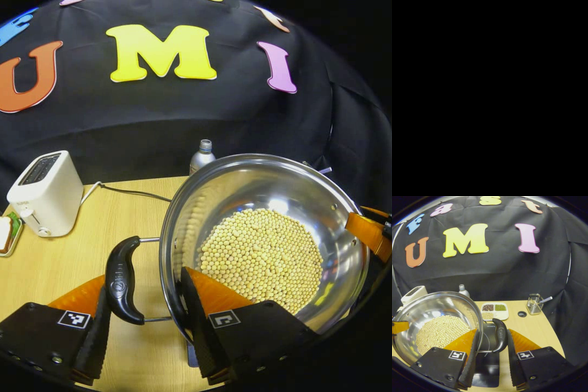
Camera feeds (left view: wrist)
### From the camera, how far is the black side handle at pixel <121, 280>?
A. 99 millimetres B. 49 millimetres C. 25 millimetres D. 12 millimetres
A

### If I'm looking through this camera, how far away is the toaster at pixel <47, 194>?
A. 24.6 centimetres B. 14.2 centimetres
A

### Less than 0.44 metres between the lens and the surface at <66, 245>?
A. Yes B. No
A

